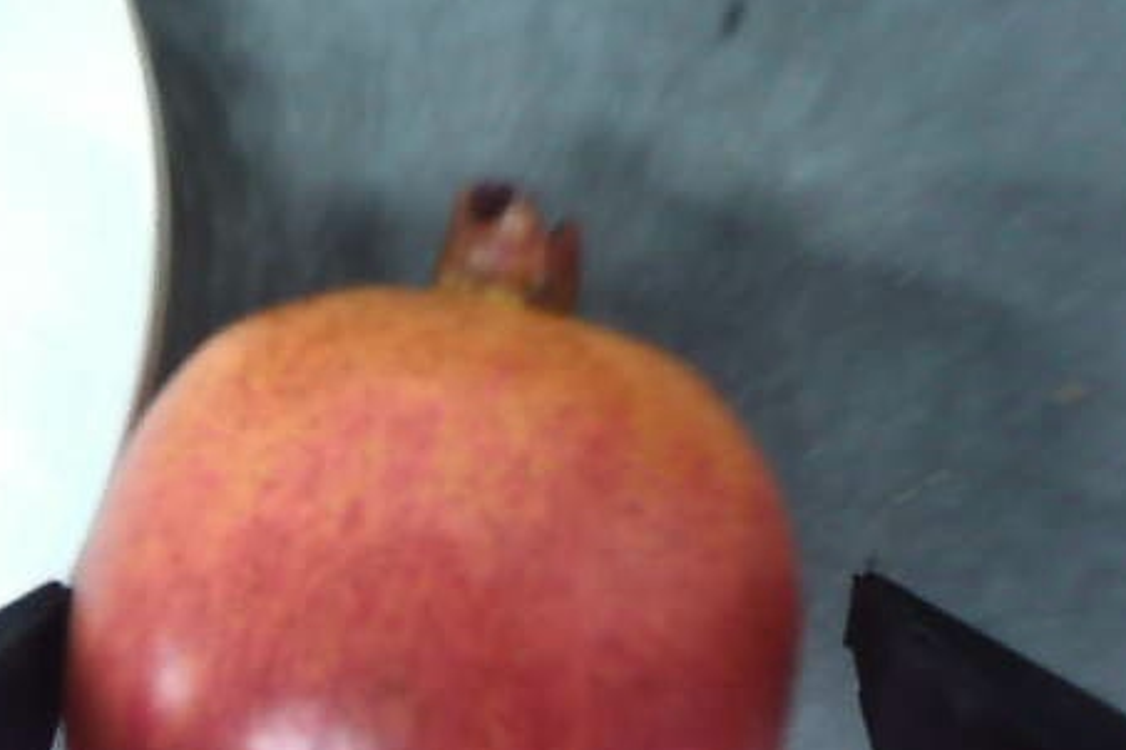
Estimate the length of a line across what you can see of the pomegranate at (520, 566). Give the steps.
True size ≈ 6.8 cm
Endpoints: (80, 566), (794, 566)
Size in the image = 794 - 80 = 714 px
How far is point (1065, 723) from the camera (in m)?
0.091
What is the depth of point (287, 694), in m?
0.090
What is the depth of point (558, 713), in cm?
8.9
